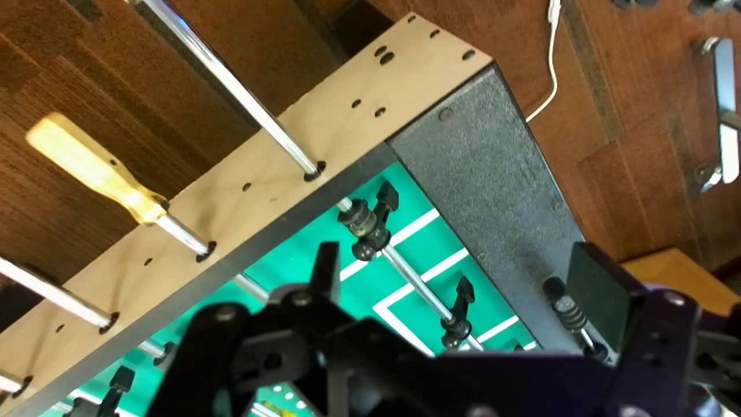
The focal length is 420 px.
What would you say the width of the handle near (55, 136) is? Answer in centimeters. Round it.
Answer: Around 3 cm, I'd say.
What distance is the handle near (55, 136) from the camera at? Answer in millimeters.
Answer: Depth: 356 mm.
